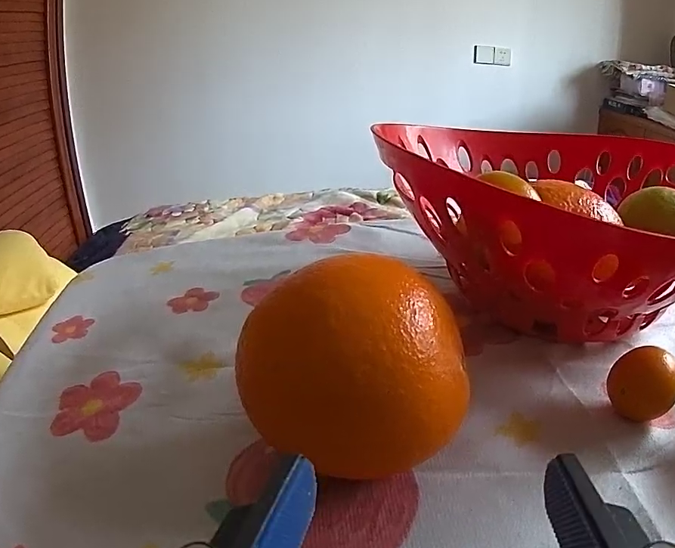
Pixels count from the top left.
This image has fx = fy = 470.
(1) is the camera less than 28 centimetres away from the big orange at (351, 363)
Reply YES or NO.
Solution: YES
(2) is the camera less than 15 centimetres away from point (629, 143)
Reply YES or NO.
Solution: NO
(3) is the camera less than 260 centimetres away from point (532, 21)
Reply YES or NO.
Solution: YES
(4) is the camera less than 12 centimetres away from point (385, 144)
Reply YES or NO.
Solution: NO
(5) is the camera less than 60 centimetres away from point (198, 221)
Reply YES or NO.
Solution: NO
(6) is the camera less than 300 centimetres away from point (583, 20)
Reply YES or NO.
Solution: YES
